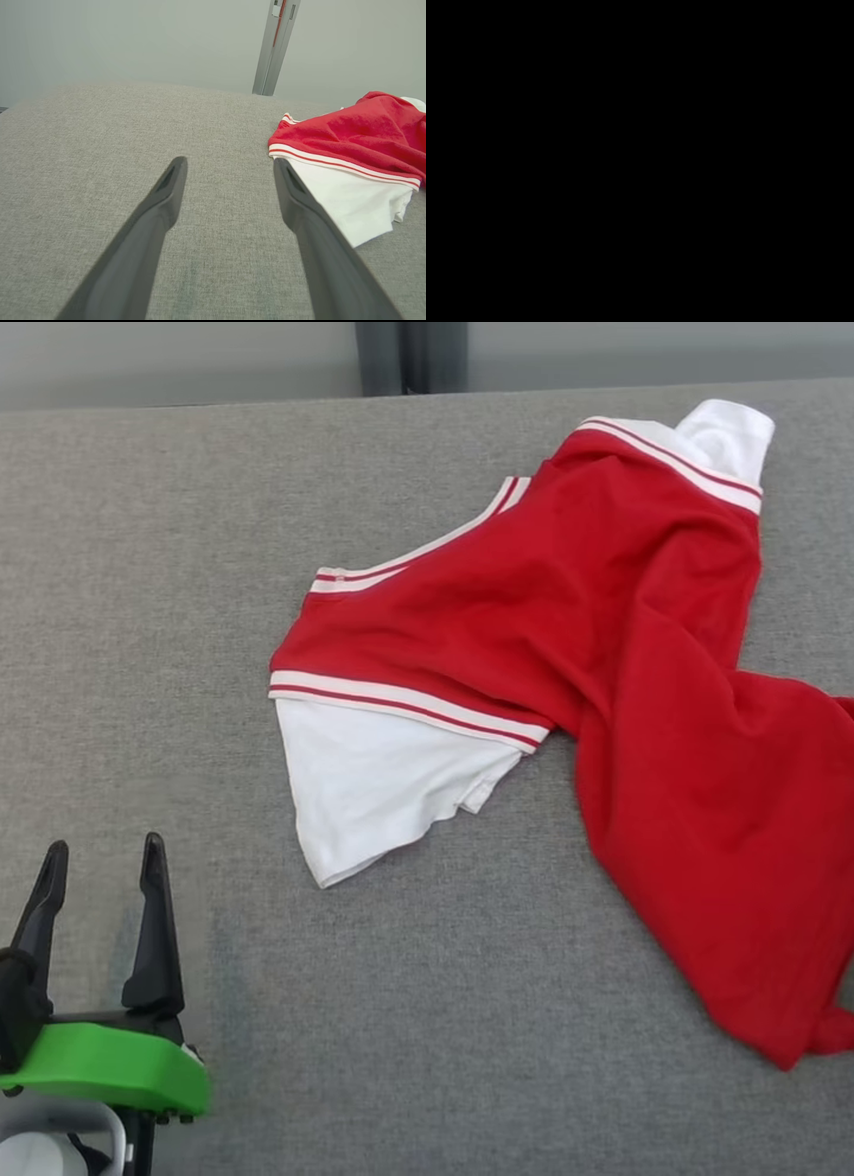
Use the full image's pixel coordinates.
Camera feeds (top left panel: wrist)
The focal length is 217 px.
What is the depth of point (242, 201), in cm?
19.3
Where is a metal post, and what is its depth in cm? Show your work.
Pixel: (274, 45)
Edge pixels: (262, 43), (286, 49)
Span in the image = sqrt((286 - 262)^2 + (49 - 43)^2) = 25 px
Real span: about 7.3 cm
Distance from the camera = focal length * real span / span in the image = 217 * 7.3 / 25 = 63.4 cm
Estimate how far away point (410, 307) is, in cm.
14.5
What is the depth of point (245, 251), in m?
0.16
